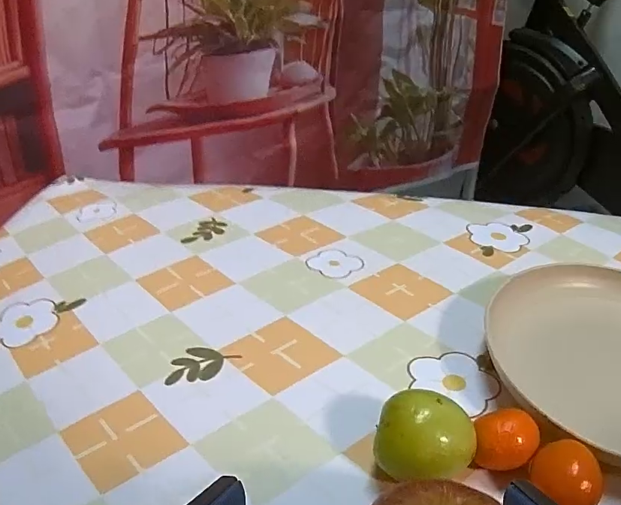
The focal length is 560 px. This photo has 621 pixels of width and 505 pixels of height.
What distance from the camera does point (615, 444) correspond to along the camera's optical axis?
264 millimetres

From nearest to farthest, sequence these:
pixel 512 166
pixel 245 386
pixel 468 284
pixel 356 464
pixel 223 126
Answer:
1. pixel 356 464
2. pixel 245 386
3. pixel 468 284
4. pixel 223 126
5. pixel 512 166

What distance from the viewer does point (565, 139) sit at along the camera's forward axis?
1.303 meters

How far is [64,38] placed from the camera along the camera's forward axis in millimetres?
697

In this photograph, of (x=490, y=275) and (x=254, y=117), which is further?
(x=254, y=117)

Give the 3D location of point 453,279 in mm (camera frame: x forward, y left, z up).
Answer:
(417, -108, -19)

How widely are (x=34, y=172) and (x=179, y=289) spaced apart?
1.604ft

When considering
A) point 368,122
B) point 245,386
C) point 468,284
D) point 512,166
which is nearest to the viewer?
point 245,386

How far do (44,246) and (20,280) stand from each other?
0.054 meters

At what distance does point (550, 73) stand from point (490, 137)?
0.261 m

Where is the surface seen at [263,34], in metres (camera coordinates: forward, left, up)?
(0.904, 0.084, 0.371)

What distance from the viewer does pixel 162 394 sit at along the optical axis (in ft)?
1.013

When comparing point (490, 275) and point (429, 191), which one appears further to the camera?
point (429, 191)

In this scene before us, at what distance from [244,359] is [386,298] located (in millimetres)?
114

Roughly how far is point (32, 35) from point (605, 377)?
0.769 metres

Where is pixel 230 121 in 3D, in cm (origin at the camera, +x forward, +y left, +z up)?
(94.1, 13.7, 22.6)

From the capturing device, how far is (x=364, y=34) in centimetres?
103.4

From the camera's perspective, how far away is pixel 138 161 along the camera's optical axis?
869mm

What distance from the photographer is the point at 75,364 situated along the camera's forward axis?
13.00 inches

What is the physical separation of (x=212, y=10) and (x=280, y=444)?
2.448ft

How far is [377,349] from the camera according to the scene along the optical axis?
0.344 m

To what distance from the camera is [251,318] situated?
371 millimetres

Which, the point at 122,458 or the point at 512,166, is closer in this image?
the point at 122,458
